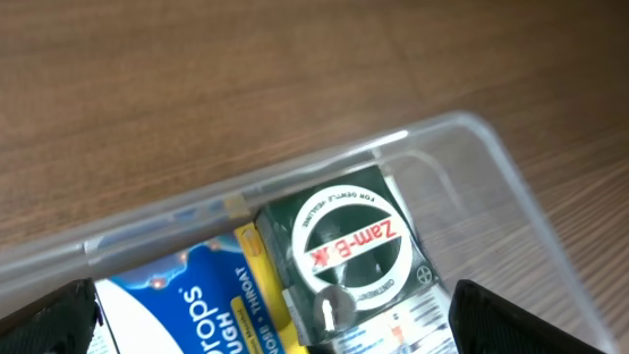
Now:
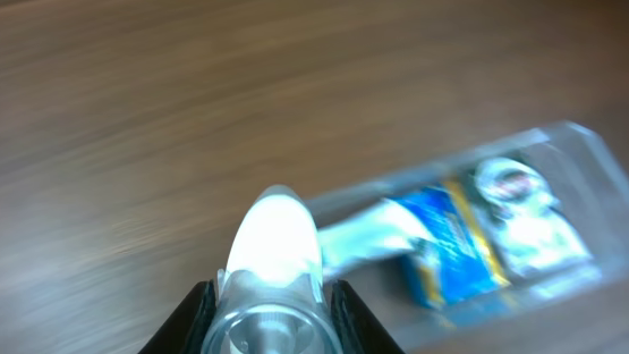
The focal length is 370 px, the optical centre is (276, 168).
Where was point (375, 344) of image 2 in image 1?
on the gripper
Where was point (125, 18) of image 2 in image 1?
out of view
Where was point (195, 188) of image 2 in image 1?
out of view
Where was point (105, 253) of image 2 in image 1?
out of view
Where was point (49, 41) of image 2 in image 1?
out of view
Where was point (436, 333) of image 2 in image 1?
out of view
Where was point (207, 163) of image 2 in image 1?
out of view
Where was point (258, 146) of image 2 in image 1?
out of view
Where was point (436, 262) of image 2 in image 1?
out of view
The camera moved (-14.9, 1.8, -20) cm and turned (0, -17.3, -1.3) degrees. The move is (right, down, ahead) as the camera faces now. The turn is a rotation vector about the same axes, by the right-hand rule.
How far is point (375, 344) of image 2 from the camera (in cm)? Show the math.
In image 1: it moves with the camera, so can't triangulate
Depth ≈ 6.2 cm
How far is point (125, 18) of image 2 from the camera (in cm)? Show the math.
In image 1: out of view, so can't triangulate
Depth ≈ 49.7 cm
